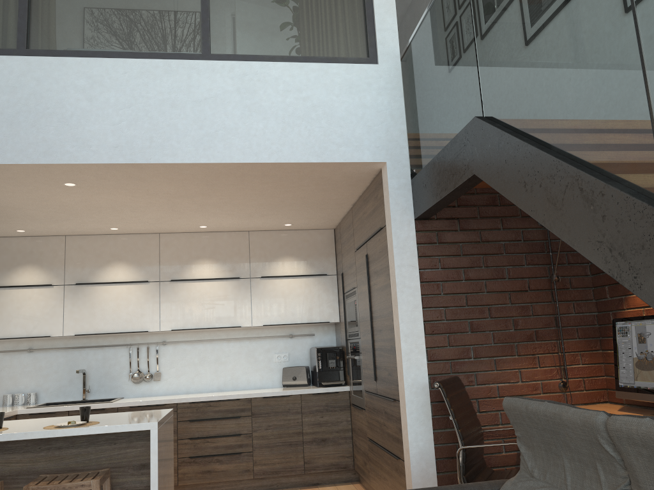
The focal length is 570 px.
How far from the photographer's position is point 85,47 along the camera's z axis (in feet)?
11.9

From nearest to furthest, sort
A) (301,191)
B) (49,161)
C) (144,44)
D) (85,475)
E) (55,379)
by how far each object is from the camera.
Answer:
(85,475) < (49,161) < (144,44) < (301,191) < (55,379)

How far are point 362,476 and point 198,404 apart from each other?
1549mm

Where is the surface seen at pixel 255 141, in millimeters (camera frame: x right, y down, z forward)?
(-458, -663, 3641)

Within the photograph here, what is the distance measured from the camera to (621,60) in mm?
1770

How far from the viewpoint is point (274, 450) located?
5.03 metres

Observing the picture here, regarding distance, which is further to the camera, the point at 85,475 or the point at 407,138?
the point at 407,138

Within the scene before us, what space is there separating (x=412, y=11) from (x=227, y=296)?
450 cm

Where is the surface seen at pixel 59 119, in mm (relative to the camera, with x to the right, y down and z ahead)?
(-1644, -770, 3476)

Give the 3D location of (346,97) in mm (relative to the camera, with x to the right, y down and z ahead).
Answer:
(131, -987, 3796)

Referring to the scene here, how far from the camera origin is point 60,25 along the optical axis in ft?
11.9

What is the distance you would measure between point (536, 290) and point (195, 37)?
2.82m

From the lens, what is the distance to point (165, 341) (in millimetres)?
5625

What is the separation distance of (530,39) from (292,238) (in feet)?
12.0

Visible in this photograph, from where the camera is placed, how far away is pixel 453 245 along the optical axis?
12.2 feet

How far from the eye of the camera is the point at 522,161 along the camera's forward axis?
7.55 feet

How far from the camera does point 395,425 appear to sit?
3.72m

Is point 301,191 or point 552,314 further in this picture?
point 301,191

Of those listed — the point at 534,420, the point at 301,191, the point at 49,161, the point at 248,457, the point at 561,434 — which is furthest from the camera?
the point at 248,457

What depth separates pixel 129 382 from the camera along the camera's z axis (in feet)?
18.1

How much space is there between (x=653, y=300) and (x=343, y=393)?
3.89 m

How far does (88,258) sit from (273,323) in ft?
6.07

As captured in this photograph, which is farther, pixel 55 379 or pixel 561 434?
pixel 55 379
